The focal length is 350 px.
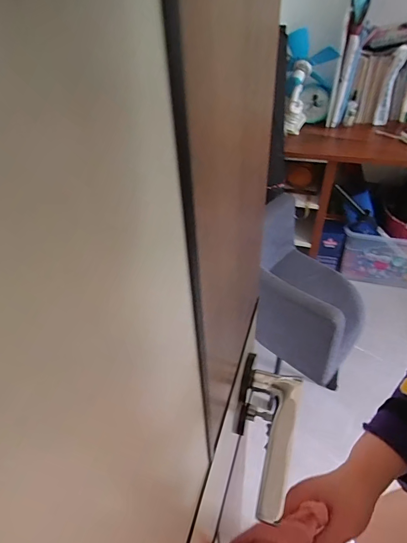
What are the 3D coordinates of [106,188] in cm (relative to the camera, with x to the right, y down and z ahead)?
(-14.4, -12.4, 52.4)

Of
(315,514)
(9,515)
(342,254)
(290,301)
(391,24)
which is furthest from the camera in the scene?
(342,254)

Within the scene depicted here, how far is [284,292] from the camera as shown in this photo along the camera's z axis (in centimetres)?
93.2

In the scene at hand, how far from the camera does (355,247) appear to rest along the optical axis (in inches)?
63.70

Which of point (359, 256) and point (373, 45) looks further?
point (359, 256)

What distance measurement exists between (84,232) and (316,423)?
3.965 ft

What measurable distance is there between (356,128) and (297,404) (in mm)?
1101

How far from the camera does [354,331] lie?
112.9 cm

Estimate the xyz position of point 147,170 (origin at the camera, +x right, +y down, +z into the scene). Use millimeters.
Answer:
(-77, -138, 481)

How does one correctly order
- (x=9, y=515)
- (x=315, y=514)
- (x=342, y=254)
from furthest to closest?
(x=342, y=254)
(x=9, y=515)
(x=315, y=514)

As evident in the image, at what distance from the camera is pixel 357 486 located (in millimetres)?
364

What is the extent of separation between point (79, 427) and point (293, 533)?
423 millimetres

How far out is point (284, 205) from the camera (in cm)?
120.3

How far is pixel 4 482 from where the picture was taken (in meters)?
0.558

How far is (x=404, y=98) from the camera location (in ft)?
4.219

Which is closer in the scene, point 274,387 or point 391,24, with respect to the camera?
point 274,387

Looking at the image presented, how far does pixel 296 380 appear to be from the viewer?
36.2cm

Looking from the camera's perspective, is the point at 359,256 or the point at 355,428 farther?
the point at 359,256

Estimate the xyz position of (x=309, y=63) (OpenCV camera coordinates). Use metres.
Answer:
(0.380, -0.749, 1.263)

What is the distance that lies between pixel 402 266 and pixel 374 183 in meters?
0.408

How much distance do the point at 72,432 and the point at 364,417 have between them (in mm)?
1167

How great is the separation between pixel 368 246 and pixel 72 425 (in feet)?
4.740

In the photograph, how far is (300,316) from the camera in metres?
0.885
